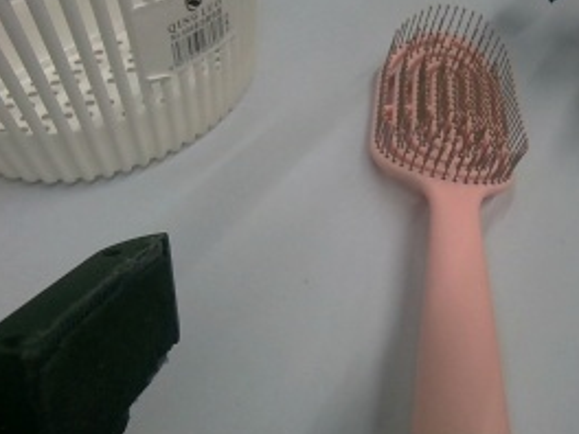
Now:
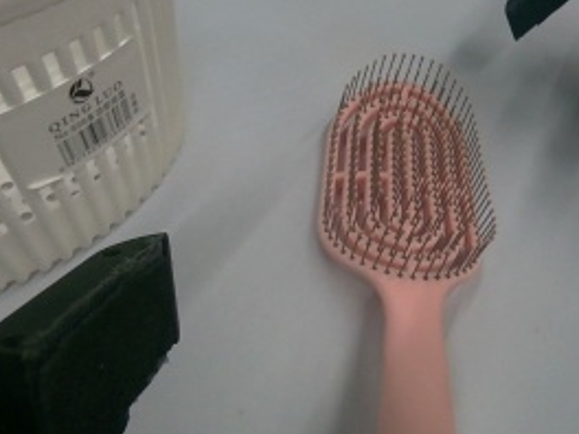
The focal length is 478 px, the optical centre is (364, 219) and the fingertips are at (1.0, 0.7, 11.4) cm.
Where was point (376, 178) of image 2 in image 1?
[421, 110]
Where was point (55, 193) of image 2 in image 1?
[163, 91]
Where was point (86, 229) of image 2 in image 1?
[179, 132]
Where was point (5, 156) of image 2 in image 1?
[134, 45]
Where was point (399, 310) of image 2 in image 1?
[443, 205]
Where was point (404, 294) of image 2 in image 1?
[447, 194]
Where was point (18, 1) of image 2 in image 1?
out of view
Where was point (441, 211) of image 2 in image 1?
[479, 137]
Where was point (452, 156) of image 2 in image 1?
[488, 97]
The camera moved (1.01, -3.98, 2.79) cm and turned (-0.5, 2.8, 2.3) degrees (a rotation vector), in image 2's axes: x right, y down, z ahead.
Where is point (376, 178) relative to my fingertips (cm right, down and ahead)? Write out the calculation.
Same point in image 1: (421, 110)
Lens distortion: small
With the camera's turn undone = (421, 110) rotated by (0.5, -2.8, -2.3) degrees = (393, 104)
Shift in y = 104 - 178 = -74 px
Pixels from centre = 104 - 219 = -115 px
Depth = (focal length · move down - pixels from centre · move ahead) / shift = (478 · (-3.98) - (-115) · 2.79) / (-74) = (-1902.44 - (-320.85)) / (-74) = -1581.59 / (-74) = 21.4 cm
Right of the camera = (x - centre x) · depth / focal length = (376 - 364) · 21.4 / 478 = 0.5 cm
Down from the camera = (y - centre y) · depth / focal length = (178 - 219) · 21.4 / 478 = -1.8 cm
From the fingertips = (right, down, depth) - fingertips = (0.5, -1.8, 21.4) - (1.0, 0.7, 11.4) = (-0.5, -2.5, 10.0) cm
If I closed now, would that point be between the fingertips? no
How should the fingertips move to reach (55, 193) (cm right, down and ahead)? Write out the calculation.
Same point in image 1: (163, 91)
Lens distortion: small
With the camera's turn undone = (163, 91) rotated by (0.5, -2.8, -2.3) degrees = (129, 92)
Shift in y = 92 - 193 = -101 px
Pixels from centre = 92 - 219 = -127 px
Depth = (focal length · move down - pixels from centre · move ahead) / shift = (478 · (-3.98) - (-127) · 2.79) / (-101) = (-1902.44 - (-354.33)) / (-101) = -1548.11 / (-101) = 15.3 cm
Right of the camera = (x - centre x) · depth / focal length = (55 - 364) · 15.3 / 478 = -9.9 cm
Down from the camera = (y - centre y) · depth / focal length = (193 - 219) · 15.3 / 478 = -0.8 cm
From the fingertips = (right, down, depth) - fingertips = (-9.9, -0.8, 15.3) - (1.0, 0.7, 11.4) = (-10.9, -1.5, 3.9) cm
If I closed now, would that point be between the fingertips? no
